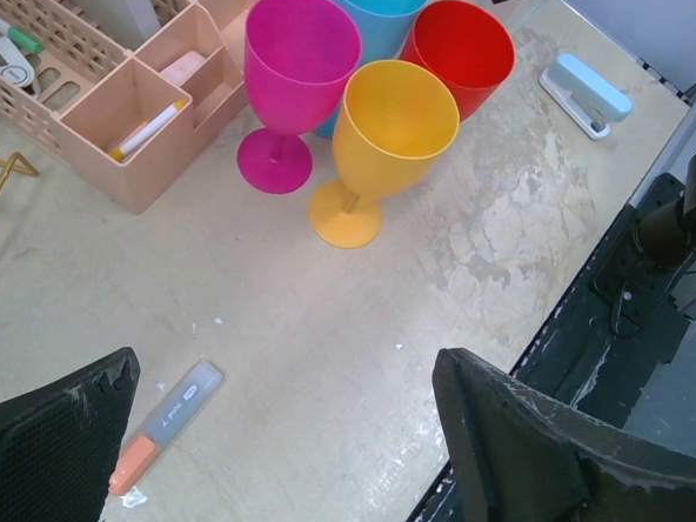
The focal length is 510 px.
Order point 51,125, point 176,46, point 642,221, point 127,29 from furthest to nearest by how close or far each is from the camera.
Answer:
point 642,221 > point 176,46 > point 127,29 > point 51,125

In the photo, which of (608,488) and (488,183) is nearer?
(608,488)

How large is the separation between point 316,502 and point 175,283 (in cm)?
21.9

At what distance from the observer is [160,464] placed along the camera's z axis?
38.4cm

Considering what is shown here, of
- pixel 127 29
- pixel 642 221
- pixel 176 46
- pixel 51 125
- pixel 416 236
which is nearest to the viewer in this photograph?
pixel 51 125

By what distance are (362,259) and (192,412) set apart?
207 millimetres

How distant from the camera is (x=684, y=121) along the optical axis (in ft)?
2.20

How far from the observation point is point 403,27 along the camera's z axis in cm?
39.5

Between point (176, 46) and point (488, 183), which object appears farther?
point (488, 183)

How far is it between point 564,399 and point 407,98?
31.7cm

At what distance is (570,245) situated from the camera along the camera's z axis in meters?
0.56

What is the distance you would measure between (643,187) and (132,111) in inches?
22.51

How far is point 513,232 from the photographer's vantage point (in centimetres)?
54.5

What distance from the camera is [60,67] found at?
1.552 ft

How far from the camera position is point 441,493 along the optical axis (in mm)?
429

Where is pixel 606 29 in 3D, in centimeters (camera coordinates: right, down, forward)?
(36.4, -32.6, 73.5)

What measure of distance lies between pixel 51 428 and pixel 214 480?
1.094 ft

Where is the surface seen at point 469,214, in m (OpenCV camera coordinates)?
(0.127, -0.048, 0.539)

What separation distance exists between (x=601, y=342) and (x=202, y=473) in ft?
1.31

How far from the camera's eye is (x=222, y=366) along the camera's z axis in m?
0.42

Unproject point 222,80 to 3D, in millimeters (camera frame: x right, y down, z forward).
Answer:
(-124, -177, 494)

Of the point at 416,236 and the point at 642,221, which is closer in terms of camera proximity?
the point at 416,236

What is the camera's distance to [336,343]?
454mm
